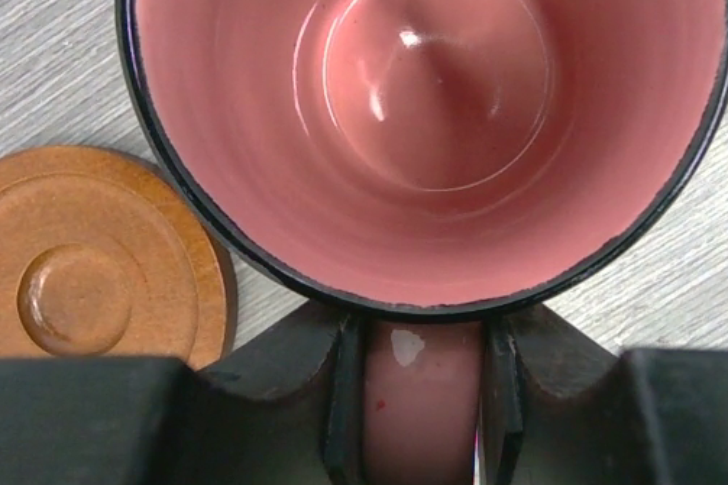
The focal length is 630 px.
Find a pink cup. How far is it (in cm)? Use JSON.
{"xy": [430, 15], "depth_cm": 13.2}
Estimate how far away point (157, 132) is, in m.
0.089
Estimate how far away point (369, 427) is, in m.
0.099
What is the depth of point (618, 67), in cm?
10.6
